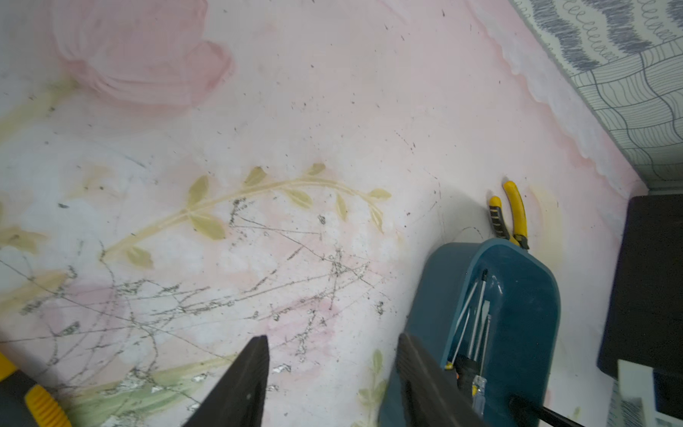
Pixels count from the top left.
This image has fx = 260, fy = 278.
Input: If you measured from the camera, would the spot at (635, 424) or the spot at (114, 222) be closer?
Output: Looks like the spot at (114, 222).
Input: Given the spot at (560, 112) and the spot at (274, 110), return the one farther from the camera.
Output: It's the spot at (560, 112).
Input: dist the spot at (430, 121) to the spot at (551, 82)?
Output: Estimated: 27.2cm.
Input: Checking: how far is the spot at (373, 84) from my camera right now?
Output: Roughly 27.3cm.
